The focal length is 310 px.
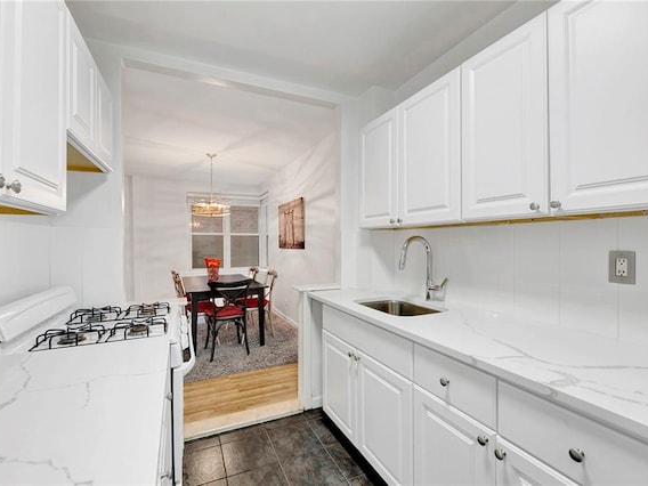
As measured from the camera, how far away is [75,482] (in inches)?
18.0

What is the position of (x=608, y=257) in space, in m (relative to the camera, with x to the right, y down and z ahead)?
(1.05, 0.05, 1.17)

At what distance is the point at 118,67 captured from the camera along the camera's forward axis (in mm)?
1737

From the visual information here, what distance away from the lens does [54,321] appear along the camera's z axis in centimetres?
131

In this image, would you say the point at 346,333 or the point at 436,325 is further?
the point at 346,333

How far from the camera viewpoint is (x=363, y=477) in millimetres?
1601

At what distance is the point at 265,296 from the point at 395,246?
7.30 ft

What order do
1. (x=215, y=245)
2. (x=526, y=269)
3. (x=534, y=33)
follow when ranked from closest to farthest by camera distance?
(x=534, y=33), (x=526, y=269), (x=215, y=245)

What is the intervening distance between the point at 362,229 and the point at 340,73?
1.11 meters

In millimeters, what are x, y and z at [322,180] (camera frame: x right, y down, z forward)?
(-29, -749, 3686)

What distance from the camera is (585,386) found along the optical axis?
0.78 m

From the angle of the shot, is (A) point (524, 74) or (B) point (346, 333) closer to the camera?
(A) point (524, 74)

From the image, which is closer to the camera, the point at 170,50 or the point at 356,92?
the point at 170,50

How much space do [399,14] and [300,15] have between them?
51 cm

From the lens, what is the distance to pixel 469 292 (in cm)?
172

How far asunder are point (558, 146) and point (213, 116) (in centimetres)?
273

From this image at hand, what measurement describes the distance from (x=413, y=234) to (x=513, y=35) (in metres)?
1.19

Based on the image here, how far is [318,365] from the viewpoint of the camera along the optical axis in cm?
226

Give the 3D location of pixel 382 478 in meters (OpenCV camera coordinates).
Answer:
(0.27, 1.11, 1.45)

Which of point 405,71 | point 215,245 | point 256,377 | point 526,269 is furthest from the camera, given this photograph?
point 215,245

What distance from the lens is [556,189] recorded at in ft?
3.62

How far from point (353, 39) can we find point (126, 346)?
6.22 ft

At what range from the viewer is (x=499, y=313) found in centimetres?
154
